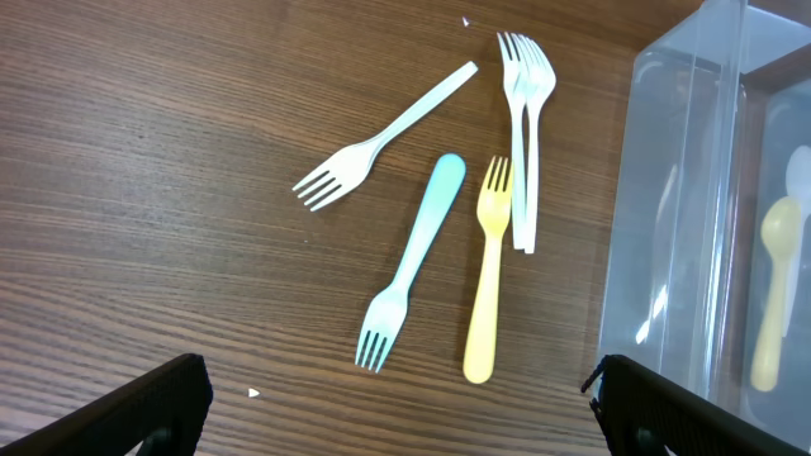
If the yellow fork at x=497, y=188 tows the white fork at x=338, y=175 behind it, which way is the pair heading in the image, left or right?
right

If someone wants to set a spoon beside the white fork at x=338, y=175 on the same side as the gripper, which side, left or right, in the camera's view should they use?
right

